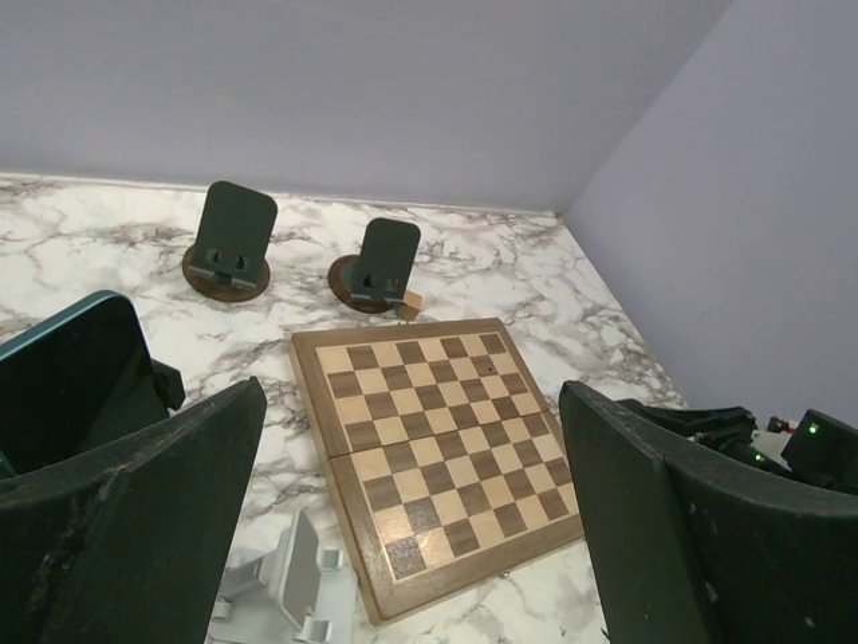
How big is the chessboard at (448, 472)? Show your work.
True size ≈ 28.5 cm
Opposite edges: (402, 325), (482, 580)
Size in pixels = √((482 - 402)² + (580 - 325)²) = 267 px
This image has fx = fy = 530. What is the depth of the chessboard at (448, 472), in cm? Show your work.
Depth = focal length · true size / size in pixels = 530 · 28.5 / 267 = 56.6 cm
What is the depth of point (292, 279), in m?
0.628
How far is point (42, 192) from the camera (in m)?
0.551
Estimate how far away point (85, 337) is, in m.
0.214
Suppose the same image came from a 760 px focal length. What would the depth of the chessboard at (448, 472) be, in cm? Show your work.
Depth = focal length · true size / size in pixels = 760 · 28.5 / 267 = 81.1 cm
